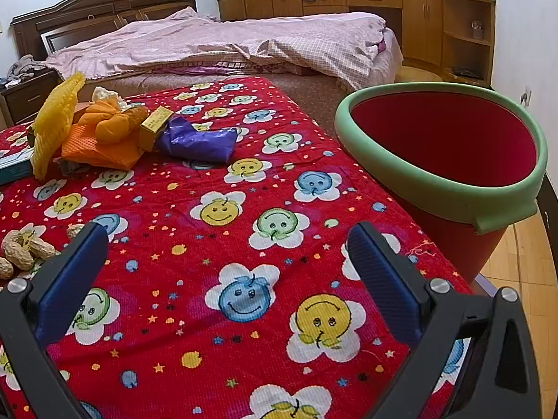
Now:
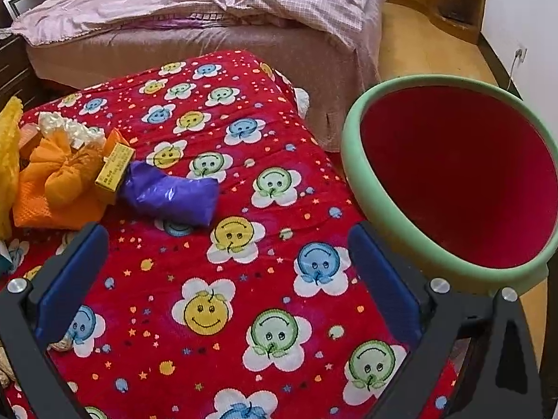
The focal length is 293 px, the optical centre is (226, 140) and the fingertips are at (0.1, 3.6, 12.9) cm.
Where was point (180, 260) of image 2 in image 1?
[202, 181]
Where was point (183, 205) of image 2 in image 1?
[209, 144]
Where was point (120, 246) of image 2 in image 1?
[152, 177]
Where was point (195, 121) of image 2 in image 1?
[220, 112]
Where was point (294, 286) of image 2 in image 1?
[294, 195]
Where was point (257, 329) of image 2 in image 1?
[262, 221]
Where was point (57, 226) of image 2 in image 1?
[100, 160]
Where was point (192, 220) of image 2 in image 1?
[215, 156]
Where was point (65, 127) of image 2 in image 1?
[117, 97]
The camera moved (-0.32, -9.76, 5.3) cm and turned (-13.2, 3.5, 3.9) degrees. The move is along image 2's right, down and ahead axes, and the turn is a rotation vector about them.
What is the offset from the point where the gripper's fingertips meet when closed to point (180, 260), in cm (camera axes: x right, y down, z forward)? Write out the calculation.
Same point in image 1: (202, 181)
Lens distortion: small
With the camera's turn undone = (202, 181) rotated by (13.2, -3.5, -3.9) degrees = (185, 115)
Parallax in y = 115 - 260 = -145 px
Pixels from centre = 115 - 140 = -25 px
Depth = (focal length * move down - pixels from centre * move ahead) / parallax = (293 * (-9.76) - (-25) * 5.3) / (-145) = (-2859.68 - (-132.5)) / (-145) = -2727.18 / (-145) = 18.8 cm
Right of the camera ~ -3.2 cm
Down from the camera ~ 8.2 cm
Offset = (right, down, depth) - fingertips = (-3.2, 8.2, 18.8) - (0.1, 3.6, 12.9) = (-3.3, 4.6, 5.9) cm
Between the fingers? no
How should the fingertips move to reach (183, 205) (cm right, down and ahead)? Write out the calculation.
Same point in image 1: (209, 144)
Lens distortion: small
With the camera's turn undone = (209, 144) rotated by (13.2, -3.5, -3.9) degrees = (188, 77)
Parallax in y = 77 - 205 = -128 px
Pixels from centre = 77 - 140 = -63 px
Depth = (focal length * move down - pixels from centre * move ahead) / parallax = (293 * (-9.76) - (-63) * 5.3) / (-128) = (-2859.68 - (-333.9)) / (-128) = -2525.78 / (-128) = 19.7 cm
Right of the camera = (x - centre x) * depth / focal length = (183 - 226) * 19.7 / 293 = -2.9 cm
Down from the camera = (y - centre y) * depth / focal length = (205 - 140) * 19.7 / 293 = 4.4 cm
Offset = (right, down, depth) - fingertips = (-2.9, 4.4, 19.7) - (0.1, 3.6, 12.9) = (-3.0, 0.8, 6.8) cm
Between the fingers? no
